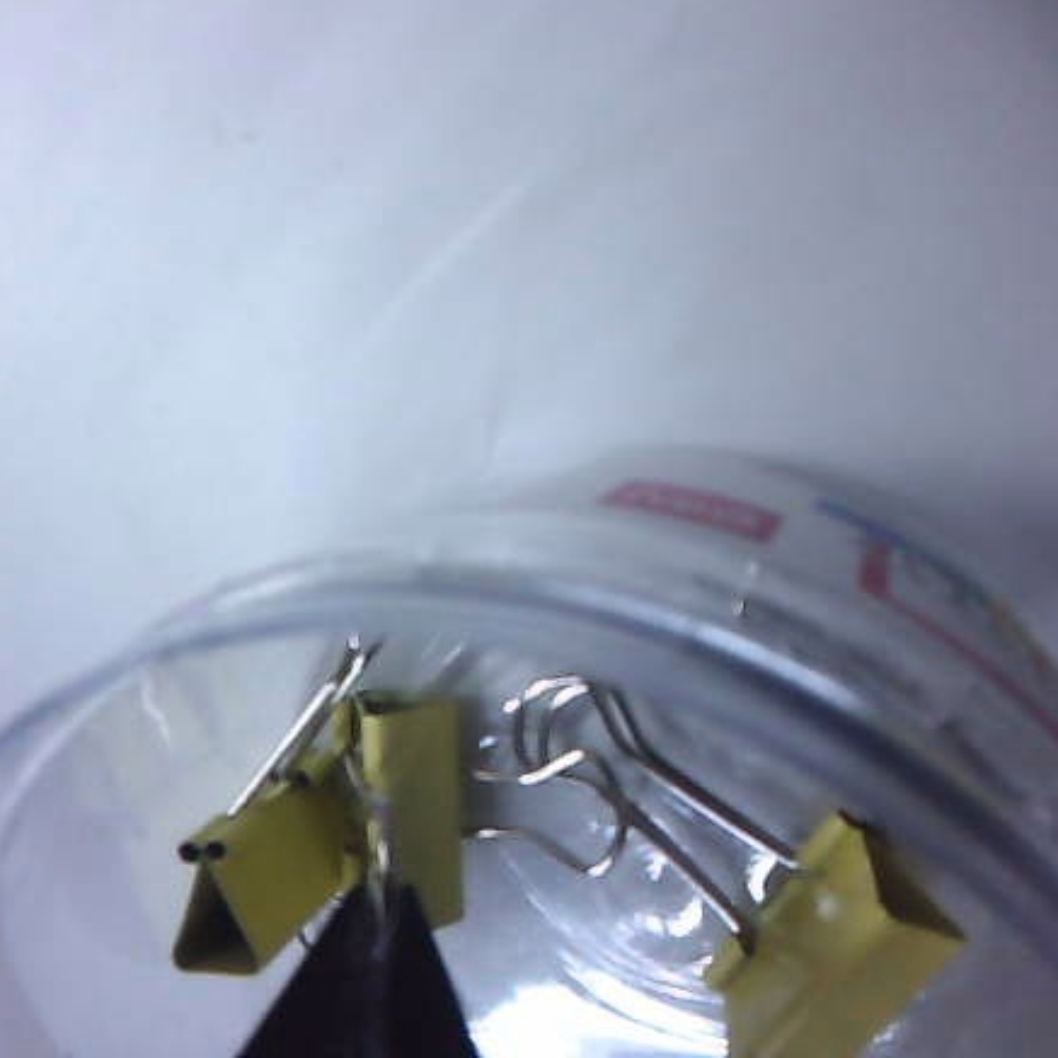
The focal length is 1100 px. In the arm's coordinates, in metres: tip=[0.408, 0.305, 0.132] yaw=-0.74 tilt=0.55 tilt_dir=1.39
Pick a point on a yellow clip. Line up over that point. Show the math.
Yellow clip: at (272, 863)
Going straight down, the gripper lands at: (521, 760)
Error right in the picture ≈ -0.023 m
Error up in the picture ≈ -0.009 m
Picture right, in the arm's axes = (cos(yaw), sin(yaw)) = (cos(-0.74), sin(-0.74)) = (0.738, -0.674)
Picture up, in the arm's axes = (-sin(yaw), cos(yaw)) = (0.674, 0.738)
Move = error right * picture right + error up * picture up = -0.023 * (0.738, -0.674) + (-0.009) * (0.674, 0.738) = (-0.023, 0.009) m
New position = tip + move = (0.408, 0.305) + (-0.023, 0.009) = (0.385, 0.314) m
Length of the move = sqrt((-0.023)^2 + 0.009^2) = 0.025 m
Lined up to begin with (within 0.02 m)? 0.025 >= 0.02, so no
